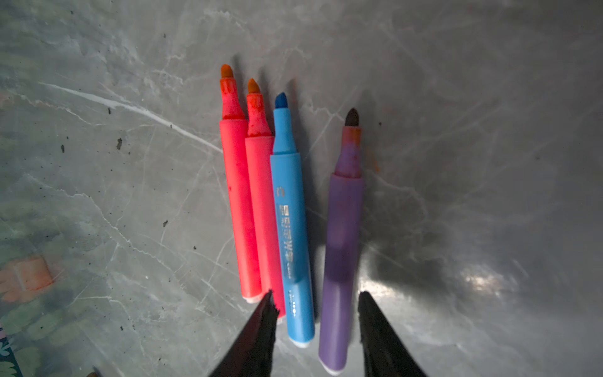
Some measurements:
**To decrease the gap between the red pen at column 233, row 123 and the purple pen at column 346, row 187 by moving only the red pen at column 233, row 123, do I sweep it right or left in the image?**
right

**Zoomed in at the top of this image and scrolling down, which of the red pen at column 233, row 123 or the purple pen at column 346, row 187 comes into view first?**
the red pen

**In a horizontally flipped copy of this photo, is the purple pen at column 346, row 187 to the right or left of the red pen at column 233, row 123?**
left

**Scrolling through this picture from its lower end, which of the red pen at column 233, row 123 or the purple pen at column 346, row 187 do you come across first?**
the purple pen

